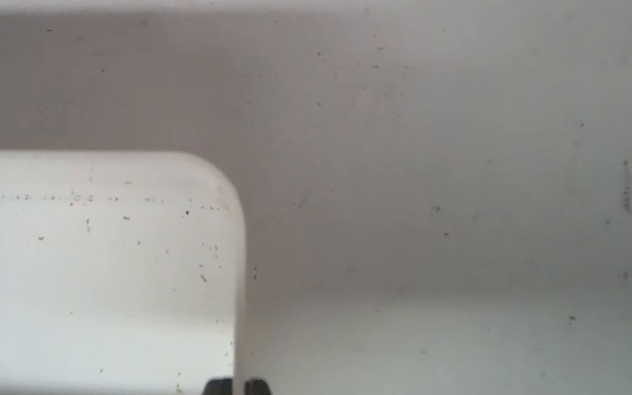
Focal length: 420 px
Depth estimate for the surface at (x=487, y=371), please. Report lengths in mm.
197 mm
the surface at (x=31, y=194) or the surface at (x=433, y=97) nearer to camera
The surface at (x=31, y=194)
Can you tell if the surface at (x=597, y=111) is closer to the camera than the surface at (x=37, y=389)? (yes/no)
No
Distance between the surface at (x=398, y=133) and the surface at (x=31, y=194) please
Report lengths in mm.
157 mm
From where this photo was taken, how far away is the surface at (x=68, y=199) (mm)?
156 mm
